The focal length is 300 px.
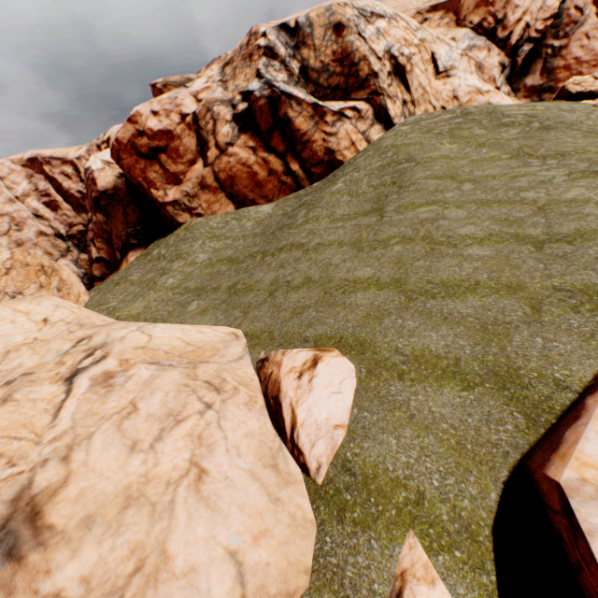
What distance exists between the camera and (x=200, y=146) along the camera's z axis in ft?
88.9

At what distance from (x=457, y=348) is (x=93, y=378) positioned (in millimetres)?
9211

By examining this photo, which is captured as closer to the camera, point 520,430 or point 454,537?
point 454,537

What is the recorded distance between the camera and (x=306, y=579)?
14.3ft

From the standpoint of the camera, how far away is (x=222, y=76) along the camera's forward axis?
28.3 meters

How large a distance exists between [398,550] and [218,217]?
26.8 m

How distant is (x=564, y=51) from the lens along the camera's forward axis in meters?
36.7

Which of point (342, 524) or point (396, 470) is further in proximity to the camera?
point (396, 470)

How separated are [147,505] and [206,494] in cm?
99

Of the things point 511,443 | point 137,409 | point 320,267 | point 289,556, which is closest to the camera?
point 289,556

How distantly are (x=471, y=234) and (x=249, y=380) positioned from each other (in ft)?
30.6

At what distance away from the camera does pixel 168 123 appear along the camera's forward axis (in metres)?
27.4

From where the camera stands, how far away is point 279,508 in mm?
5129

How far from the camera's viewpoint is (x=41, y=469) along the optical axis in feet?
18.9

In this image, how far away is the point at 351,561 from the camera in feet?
14.2

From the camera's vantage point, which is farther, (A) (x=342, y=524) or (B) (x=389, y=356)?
(B) (x=389, y=356)

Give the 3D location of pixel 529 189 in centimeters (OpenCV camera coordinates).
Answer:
(976, -465, 1266)

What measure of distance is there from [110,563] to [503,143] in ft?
78.8

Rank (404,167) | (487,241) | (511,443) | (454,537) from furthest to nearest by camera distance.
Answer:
(404,167) → (487,241) → (511,443) → (454,537)

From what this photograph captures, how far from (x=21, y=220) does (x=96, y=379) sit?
5614cm

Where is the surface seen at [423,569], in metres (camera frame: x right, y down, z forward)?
(1.67, 3.62, 4.00)

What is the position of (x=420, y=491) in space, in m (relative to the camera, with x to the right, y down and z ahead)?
(1.98, 3.12, 4.86)

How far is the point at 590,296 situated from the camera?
22.7ft
